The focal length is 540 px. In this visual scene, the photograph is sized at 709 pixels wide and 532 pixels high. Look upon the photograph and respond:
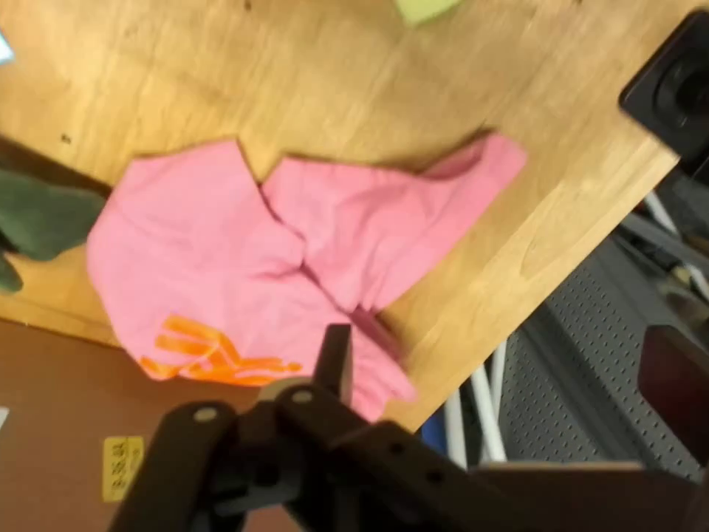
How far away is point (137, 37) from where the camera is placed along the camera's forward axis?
327 mm

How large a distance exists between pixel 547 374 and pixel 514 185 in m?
0.70

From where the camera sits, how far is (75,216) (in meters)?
0.36

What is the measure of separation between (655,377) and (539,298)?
32.4 centimetres

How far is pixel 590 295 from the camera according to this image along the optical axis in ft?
3.86

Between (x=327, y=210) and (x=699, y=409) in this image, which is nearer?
(x=699, y=409)

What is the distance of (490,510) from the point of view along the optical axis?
7.3cm

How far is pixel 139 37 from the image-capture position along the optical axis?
32.7cm

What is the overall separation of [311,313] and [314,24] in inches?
7.34

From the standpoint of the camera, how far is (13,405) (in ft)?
1.27

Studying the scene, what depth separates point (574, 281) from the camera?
1241mm

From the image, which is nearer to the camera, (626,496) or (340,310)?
(626,496)

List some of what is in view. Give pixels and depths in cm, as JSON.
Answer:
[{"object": "pink cloth", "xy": [196, 229], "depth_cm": 37.4}, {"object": "black post", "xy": [697, 95], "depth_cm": 33.9}]

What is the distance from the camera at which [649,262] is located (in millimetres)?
1365

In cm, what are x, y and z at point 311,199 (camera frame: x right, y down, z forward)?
(-2.9, -4.6, 37.6)

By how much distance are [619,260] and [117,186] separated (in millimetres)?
1087

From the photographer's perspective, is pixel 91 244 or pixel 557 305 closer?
pixel 91 244

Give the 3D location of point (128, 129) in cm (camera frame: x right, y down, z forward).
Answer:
(-14.3, -8.7, 35.9)
